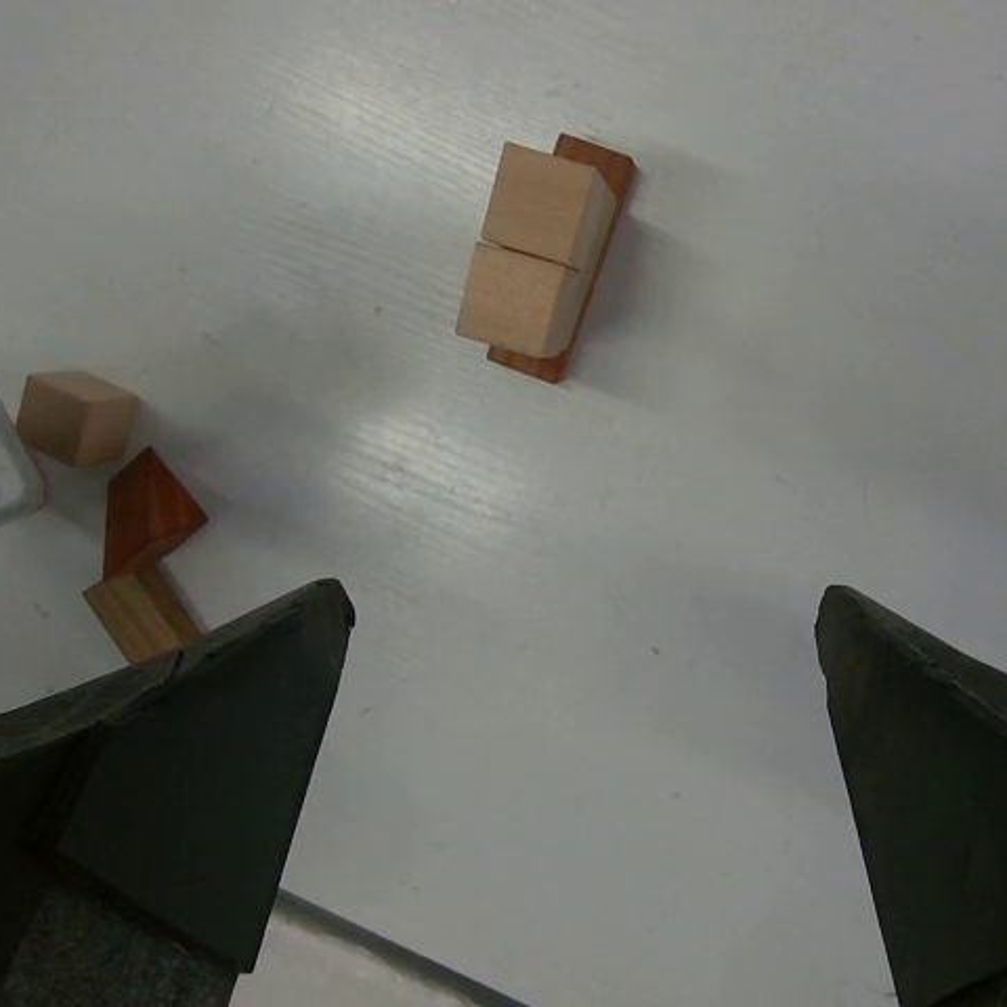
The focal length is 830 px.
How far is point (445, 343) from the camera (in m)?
0.34
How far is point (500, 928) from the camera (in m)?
0.39
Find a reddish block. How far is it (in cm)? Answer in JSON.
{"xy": [156, 515], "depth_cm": 34.7}
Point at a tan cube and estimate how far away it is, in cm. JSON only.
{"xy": [76, 418], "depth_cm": 33.7}
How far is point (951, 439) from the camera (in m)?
0.32
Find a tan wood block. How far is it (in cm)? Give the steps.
Location: (137, 607)
Opposite edges: (110, 632), (175, 593)
Span in the image = √((175 - 110)² + (632 - 593)²) = 76 px
Physical span ≈ 3.2 cm
Depth = focal length · physical span / span in the image = 830 · 3.2 / 76 = 34.9 cm
